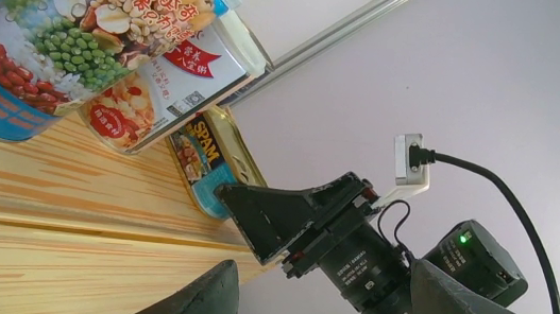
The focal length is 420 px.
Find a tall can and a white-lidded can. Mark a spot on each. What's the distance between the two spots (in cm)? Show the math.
Tall can: pixel (72, 27), depth ≈ 17.7 cm
White-lidded can: pixel (185, 81), depth ≈ 27.4 cm
Difference in the image plane ≈ 1.8 cm
Depth difference = 27.4 − 17.7 = 9.7 cm
Distance = √(difference in the image plane² + depth difference²) = √(1.8² + 9.7²) = 9.9 cm
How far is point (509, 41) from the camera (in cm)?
84.5
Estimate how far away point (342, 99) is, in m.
0.929
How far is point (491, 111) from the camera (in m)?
0.844
